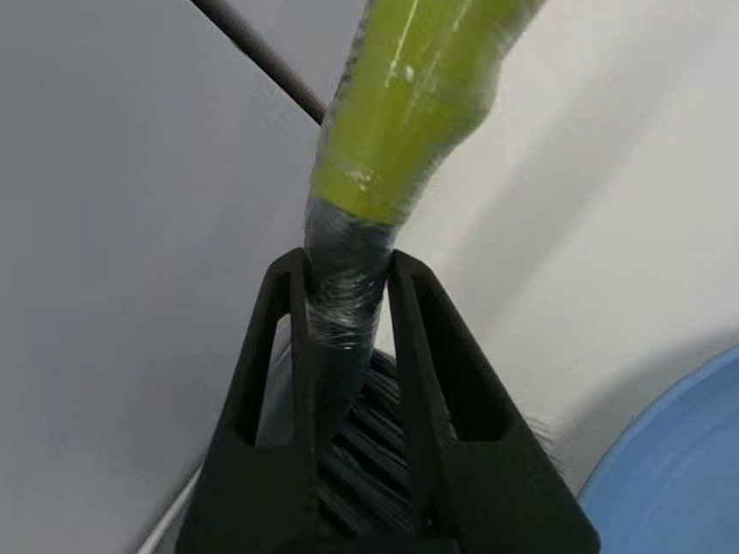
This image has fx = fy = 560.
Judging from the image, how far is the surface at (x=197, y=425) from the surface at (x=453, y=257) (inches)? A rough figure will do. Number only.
5

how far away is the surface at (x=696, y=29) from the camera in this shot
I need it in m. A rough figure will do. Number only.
0.21

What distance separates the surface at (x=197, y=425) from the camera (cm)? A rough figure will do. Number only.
23

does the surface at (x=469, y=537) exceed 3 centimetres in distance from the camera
yes

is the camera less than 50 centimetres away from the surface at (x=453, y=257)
yes

